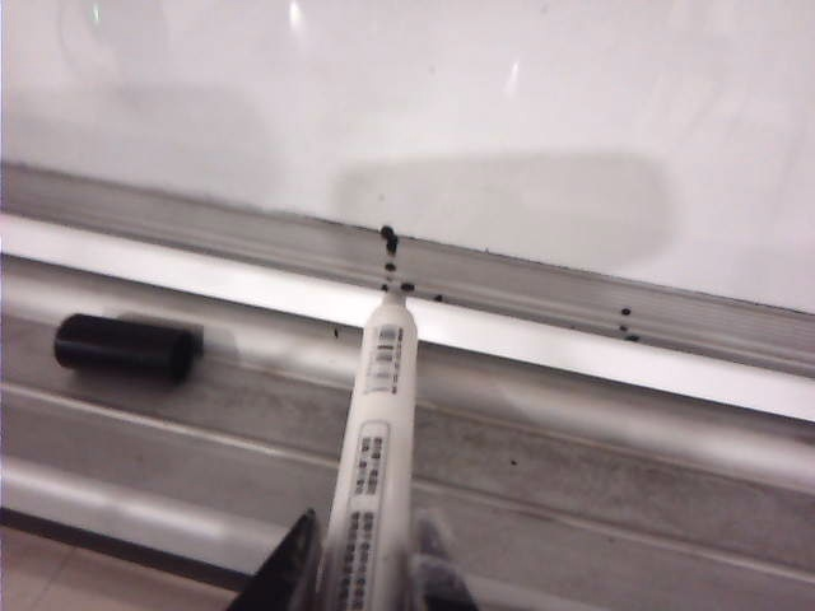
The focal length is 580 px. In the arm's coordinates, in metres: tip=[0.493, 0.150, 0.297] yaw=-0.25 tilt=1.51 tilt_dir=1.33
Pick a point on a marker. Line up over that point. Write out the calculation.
Marker: pixel (380, 434)
Going straight down, the gripper lands at: (362, 549)
Error right in the image ~ 0.002 m
Error up in the image ~ 0.026 m
Image right, in the arm's axes = (cos(yaw), sin(yaw)) = (cos(-0.25), sin(-0.25)) = (0.969, -0.247)
Image up, in the arm's axes = (-sin(yaw), cos(yaw)) = (0.247, 0.969)
Move = error right * image right + error up * image up = 0.002 * (0.969, -0.247) + 0.026 * (0.247, 0.969) = (0.008, 0.025) m
New position = tip + move = (0.493, 0.150) + (0.008, 0.025) = (0.501, 0.175) m
Distance to move = sqrt(0.008**2 + 0.025**2) = 0.026 m
Already lined up (within 0.02 m)? 0.026 >= 0.02, so no
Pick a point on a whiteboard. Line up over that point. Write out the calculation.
Whiteboard: pixel (510, 103)
Going straight down, the gripper lands at: (362, 549)
Error right in the image ~ 0.028 m
Error up in the image ~ 0.070 m
Image right, in the arm's axes = (cos(yaw), sin(yaw)) = (cos(-0.25), sin(-0.25)) = (0.969, -0.247)
Image up, in the arm's axes = (-sin(yaw), cos(yaw)) = (0.247, 0.969)
Move = error right * image right + error up * image up = 0.028 * (0.969, -0.247) + 0.070 * (0.247, 0.969) = (0.044, 0.061) m
New position = tip + move = (0.493, 0.150) + (0.044, 0.061) = (0.537, 0.211) m
Distance to move = sqrt(0.044**2 + 0.061**2) = 0.075 m
Already lined up (within 0.02 m)? 0.075 >= 0.02, so no
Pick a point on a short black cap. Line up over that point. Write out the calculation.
Short black cap: pixel (125, 348)
Going straight down, the gripper lands at: (362, 549)
Error right in the image ~ -0.070 m
Error up in the image ~ 0.063 m
Image right, in the arm's axes = (cos(yaw), sin(yaw)) = (cos(-0.25), sin(-0.25)) = (0.969, -0.247)
Image up, in the arm's axes = (-sin(yaw), cos(yaw)) = (0.247, 0.969)
Move = error right * image right + error up * image up = -0.070 * (0.969, -0.247) + 0.063 * (0.247, 0.969) = (-0.052, 0.078) m
New position = tip + move = (0.493, 0.150) + (-0.052, 0.078) = (0.441, 0.228) m
Distance to move = sqrt((-0.052)**2 + 0.078**2) = 0.094 m
Already lined up (within 0.02 m)? 0.094 >= 0.02, so no
